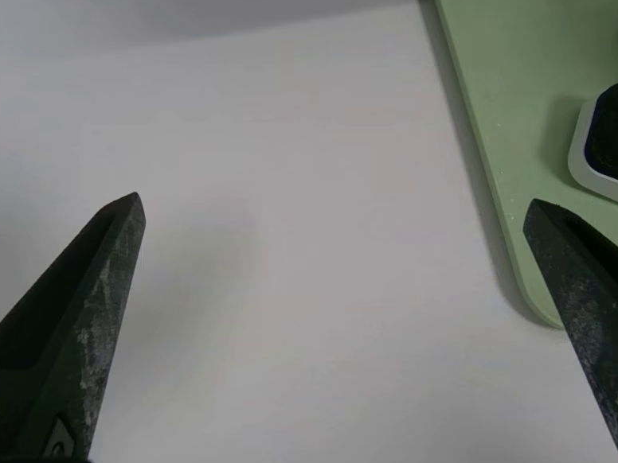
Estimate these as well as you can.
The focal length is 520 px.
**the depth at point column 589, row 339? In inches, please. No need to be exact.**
It's roughly 4in from the lens.

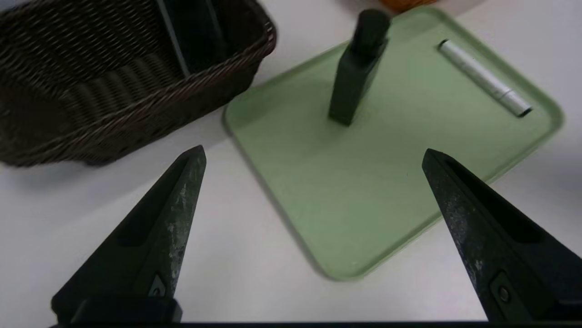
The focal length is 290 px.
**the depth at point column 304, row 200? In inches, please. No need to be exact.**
It's roughly 13in from the lens.

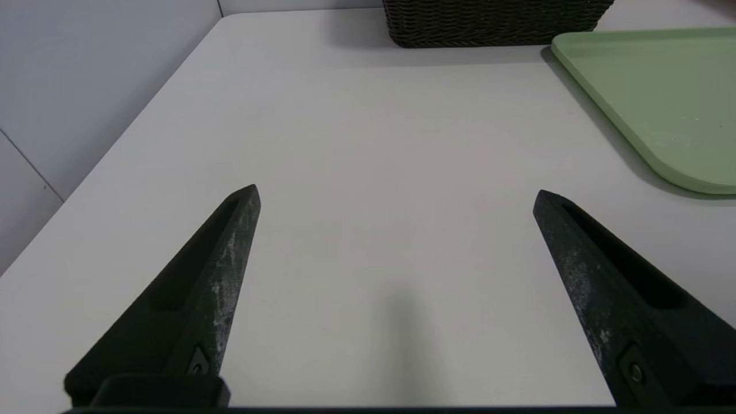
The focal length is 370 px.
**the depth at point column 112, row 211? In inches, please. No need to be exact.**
It's roughly 10in from the lens.

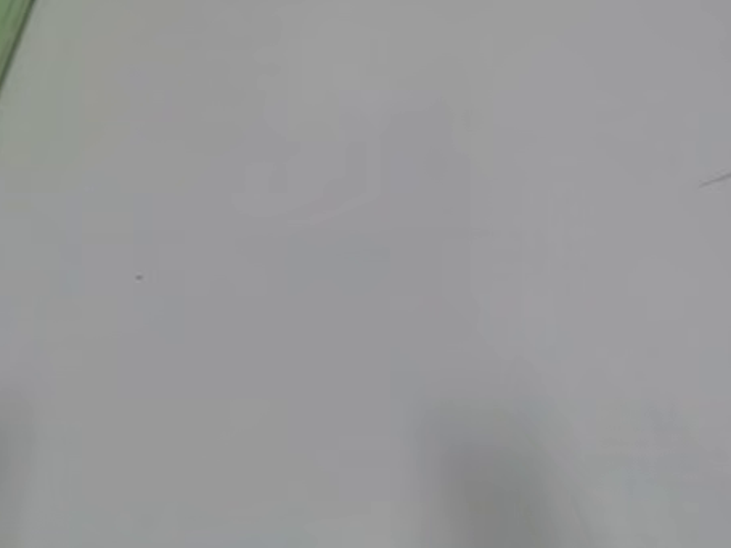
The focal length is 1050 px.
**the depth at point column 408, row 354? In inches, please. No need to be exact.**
It's roughly 9in from the lens.

